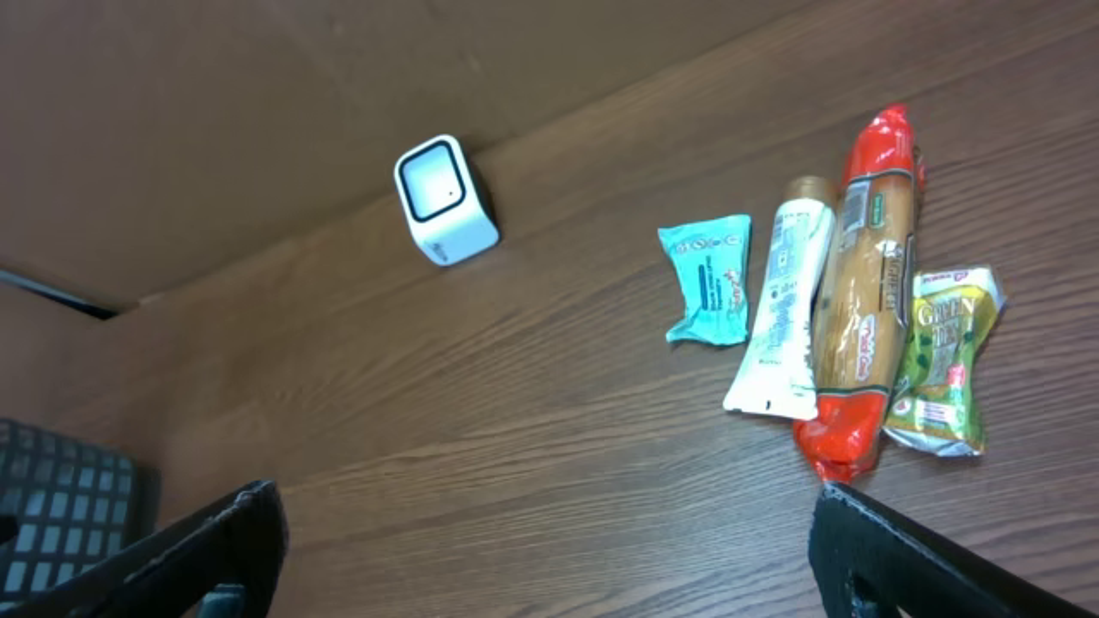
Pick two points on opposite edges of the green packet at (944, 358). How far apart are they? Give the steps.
True size ≈ 13.0 cm
Endpoints: (932, 451), (957, 269)
Apparent size = √((957 − 932)² + (451 − 269)²) = 184 px
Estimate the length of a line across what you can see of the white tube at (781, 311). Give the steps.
True size ≈ 18.3 cm
Endpoints: (769, 414), (795, 199)
Apparent size = √((795 − 769)² + (414 − 199)²) = 217 px
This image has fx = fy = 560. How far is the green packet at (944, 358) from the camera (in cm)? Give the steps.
Distance from the camera = focal length × true size ÷ apparent size = 560 × 13.0 ÷ 184 = 39.6 cm
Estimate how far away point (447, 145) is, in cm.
63.3
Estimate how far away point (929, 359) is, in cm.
39.4
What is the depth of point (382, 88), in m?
0.650
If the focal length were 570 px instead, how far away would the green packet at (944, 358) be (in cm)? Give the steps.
Distance from the camera = focal length × true size ÷ apparent size = 570 × 13.0 ÷ 184 = 40.3 cm
